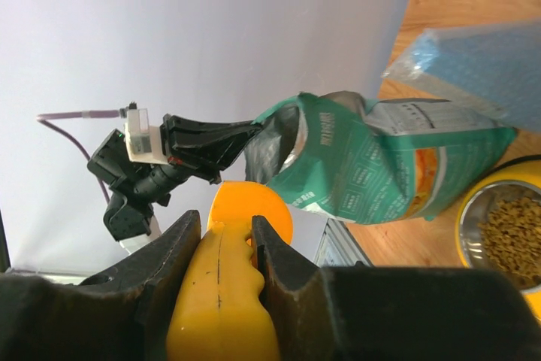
Please identify which of the brown pet food and the orange-yellow scoop at (221, 327) is nearest the camera. the orange-yellow scoop
Compute the real length of the bag at (369, 162). Use inches. approximately 13.3 inches
What's the minimum gripper opening that fits around the bag at (369, 162) in inches? approximately 6.7 inches
Where along the depth axis is the bag at (369, 162), counting from the camera in inches? approximately 16.0 inches
